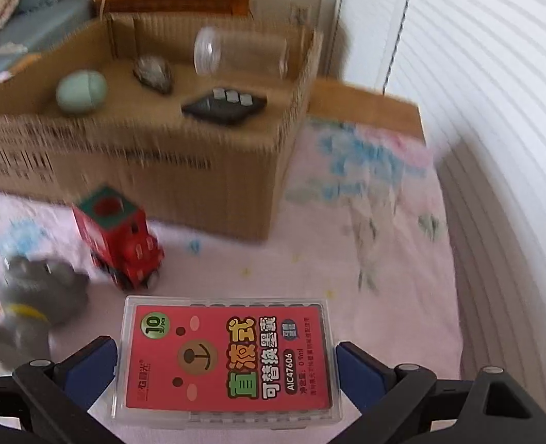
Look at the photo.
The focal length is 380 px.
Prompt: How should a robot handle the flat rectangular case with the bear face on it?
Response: Grip it gently by its opposite edges and keep it level so the clear plastic doesn't crack or pop open.

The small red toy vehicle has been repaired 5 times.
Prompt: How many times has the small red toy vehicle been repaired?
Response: The small red toy vehicle has been repaired 5 times.

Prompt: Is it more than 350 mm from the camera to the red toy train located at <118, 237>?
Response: No

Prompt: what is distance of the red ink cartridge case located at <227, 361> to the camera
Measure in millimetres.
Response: 131 mm

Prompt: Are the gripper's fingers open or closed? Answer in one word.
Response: Open

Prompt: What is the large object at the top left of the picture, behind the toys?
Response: It is an open cardboard box with a few small items inside.

